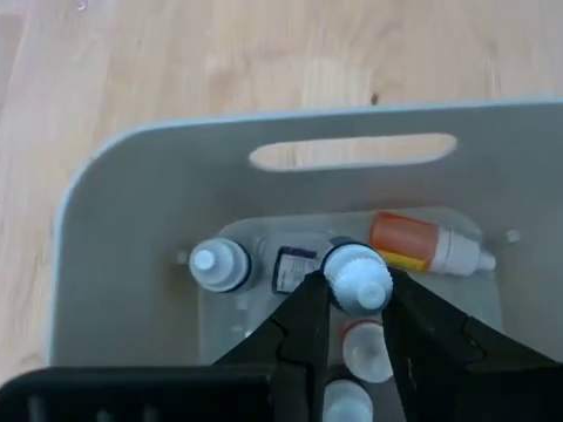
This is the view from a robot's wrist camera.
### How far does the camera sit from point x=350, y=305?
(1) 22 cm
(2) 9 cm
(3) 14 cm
(2)

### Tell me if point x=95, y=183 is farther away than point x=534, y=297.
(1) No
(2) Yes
(1)

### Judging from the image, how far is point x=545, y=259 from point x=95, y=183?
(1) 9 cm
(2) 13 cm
(2)

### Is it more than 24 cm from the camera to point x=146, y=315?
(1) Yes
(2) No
(2)

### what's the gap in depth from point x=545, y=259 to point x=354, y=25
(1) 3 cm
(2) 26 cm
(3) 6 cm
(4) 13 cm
(3)

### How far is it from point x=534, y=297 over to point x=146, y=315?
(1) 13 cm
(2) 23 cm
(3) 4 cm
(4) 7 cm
(1)

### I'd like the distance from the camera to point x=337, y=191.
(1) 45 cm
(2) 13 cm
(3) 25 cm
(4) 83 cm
(2)

